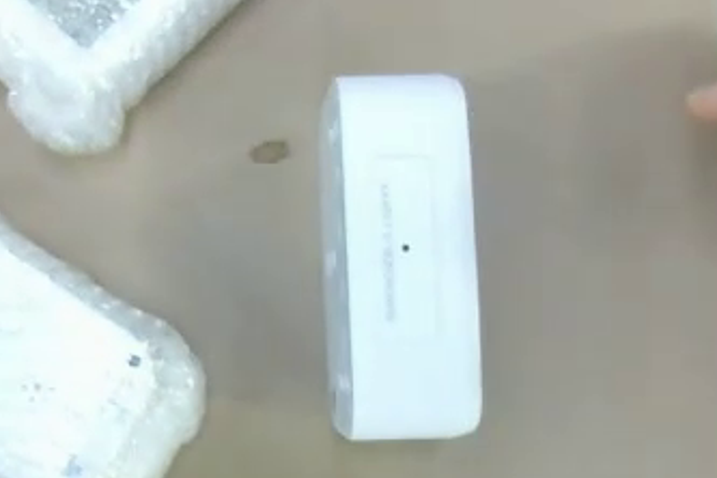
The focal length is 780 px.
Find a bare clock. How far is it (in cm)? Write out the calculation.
Location: (401, 257)
Edge pixels: (394, 76), (406, 438)
Apparent size = sqrt((406 - 394)^2 + (438 - 76)^2) = 362 px
Real size ≈ 13.0 cm
Depth = focal length * real size / apparent size = 780 * 13.0 / 362 = 28.0 cm
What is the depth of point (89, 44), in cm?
26.7
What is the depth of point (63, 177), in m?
0.31
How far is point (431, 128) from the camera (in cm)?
27.0
